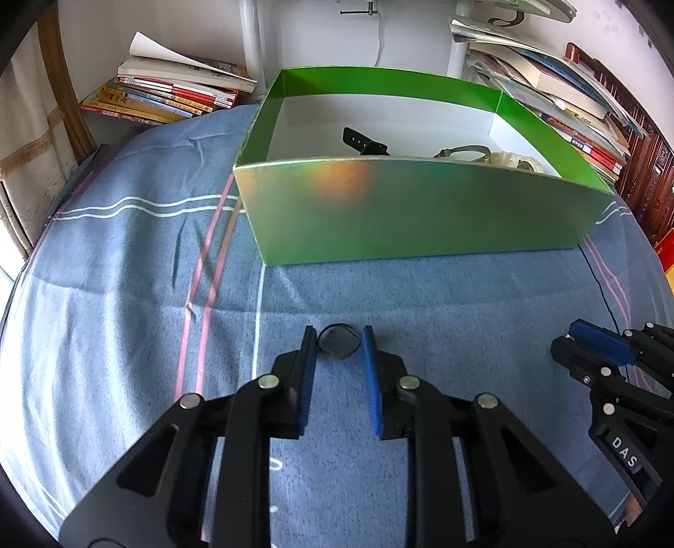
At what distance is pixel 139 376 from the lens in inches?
4.25

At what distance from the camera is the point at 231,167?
8.50 inches

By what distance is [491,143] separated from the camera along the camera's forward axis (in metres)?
0.261

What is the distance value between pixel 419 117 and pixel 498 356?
0.874 feet

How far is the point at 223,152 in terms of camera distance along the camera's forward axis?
23.4 cm

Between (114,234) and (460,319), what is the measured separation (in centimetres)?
28.3

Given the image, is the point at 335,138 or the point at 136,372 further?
the point at 335,138

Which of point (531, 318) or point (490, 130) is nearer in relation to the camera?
point (531, 318)

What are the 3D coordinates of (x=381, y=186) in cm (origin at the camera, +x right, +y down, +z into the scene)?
(2.0, -3.6, 10.9)

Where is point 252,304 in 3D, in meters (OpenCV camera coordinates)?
(-0.048, 0.021, 0.141)

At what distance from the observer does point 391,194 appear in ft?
0.370

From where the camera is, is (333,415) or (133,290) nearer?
(333,415)

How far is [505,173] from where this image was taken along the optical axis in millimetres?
102

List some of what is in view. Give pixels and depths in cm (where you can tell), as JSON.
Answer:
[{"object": "green box", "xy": [421, 211], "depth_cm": 12.3}, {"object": "pale watch", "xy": [497, 159], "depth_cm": 19.7}, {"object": "blue striped cloth", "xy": [127, 295], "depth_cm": 13.5}, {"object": "plain dark ring", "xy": [338, 346]}, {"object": "black strap", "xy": [362, 143], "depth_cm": 20.0}]

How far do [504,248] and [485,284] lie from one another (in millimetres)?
35

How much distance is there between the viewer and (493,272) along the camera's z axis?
0.154m

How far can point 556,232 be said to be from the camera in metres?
0.144

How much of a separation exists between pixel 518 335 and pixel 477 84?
0.281 m
